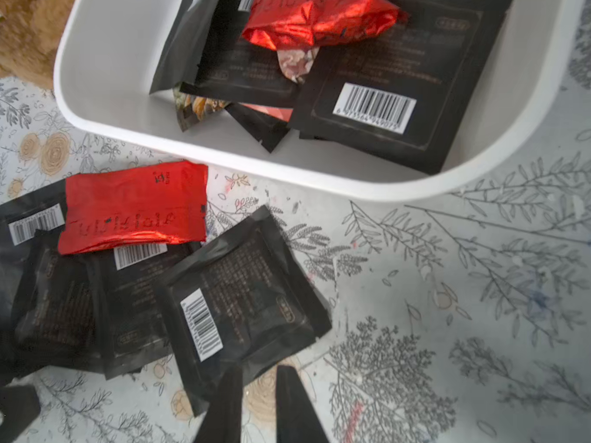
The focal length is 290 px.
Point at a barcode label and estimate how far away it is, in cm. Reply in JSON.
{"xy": [365, 104], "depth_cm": 14.6}
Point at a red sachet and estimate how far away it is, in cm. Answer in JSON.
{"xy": [145, 204], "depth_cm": 18.9}
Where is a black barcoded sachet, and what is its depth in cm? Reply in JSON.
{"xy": [243, 312], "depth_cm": 16.8}
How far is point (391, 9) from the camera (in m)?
0.13
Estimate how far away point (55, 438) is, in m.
0.21
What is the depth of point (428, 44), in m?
0.14
